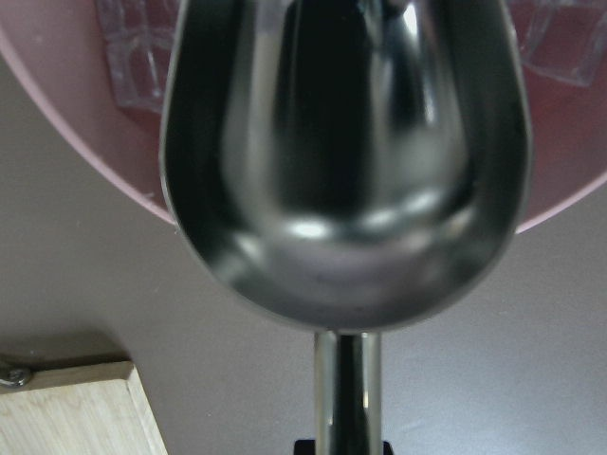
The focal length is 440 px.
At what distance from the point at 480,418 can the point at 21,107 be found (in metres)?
0.341

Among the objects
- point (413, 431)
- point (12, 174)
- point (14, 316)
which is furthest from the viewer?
point (413, 431)

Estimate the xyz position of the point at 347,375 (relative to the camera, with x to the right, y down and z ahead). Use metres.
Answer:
(0.010, 0.036, 0.106)

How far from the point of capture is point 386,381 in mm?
292

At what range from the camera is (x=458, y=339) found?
0.924ft

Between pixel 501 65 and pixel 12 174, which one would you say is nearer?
pixel 501 65

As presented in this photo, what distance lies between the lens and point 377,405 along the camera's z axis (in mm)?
108

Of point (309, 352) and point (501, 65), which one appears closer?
point (501, 65)

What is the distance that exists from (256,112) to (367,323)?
6.8 centimetres

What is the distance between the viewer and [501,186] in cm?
11.8

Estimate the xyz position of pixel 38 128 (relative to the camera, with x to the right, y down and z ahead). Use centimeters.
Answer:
(-12.7, -4.7, 20.8)

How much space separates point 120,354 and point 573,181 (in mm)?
253

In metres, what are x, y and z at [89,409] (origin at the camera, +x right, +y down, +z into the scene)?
(-0.128, 0.109, 0.260)

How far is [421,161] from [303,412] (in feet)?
0.749

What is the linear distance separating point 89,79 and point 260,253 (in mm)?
86

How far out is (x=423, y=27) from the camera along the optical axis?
126 mm

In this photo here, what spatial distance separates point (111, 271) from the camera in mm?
242

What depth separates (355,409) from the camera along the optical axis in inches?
4.07

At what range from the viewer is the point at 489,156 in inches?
4.72

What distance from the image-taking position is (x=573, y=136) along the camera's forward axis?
0.535 feet

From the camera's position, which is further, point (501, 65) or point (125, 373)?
point (125, 373)

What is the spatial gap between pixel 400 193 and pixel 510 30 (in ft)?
0.172

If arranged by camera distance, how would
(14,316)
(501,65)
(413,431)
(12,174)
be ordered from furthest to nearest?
(413,431) > (14,316) > (12,174) > (501,65)
